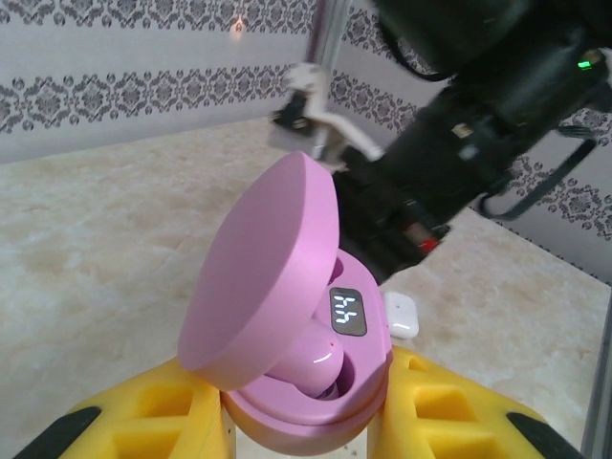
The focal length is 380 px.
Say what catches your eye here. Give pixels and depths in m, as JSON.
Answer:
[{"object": "open purple case", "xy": [277, 287], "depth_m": 0.055}, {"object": "seated purple earbud", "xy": [320, 365], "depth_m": 0.073}]

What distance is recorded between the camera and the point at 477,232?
2.081 feet

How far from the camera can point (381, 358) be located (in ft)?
0.26

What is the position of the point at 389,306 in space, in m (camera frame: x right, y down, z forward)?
(0.101, 0.083, 0.421)

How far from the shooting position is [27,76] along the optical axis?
47.9 centimetres

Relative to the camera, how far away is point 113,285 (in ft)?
1.26

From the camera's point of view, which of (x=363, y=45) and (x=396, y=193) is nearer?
(x=396, y=193)

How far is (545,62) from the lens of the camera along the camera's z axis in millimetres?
168

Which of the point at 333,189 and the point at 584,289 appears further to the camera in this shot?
the point at 584,289

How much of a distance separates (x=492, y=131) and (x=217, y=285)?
0.538 ft

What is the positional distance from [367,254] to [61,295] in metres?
0.32

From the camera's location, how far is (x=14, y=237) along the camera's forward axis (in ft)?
1.32

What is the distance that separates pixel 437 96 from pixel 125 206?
1.366 ft

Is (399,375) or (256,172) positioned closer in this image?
(399,375)

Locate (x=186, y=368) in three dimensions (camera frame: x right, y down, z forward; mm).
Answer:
(-20, 24, 65)

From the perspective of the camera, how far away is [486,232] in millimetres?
641

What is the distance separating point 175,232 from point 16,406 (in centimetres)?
23.6

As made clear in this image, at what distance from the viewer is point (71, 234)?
0.42 m
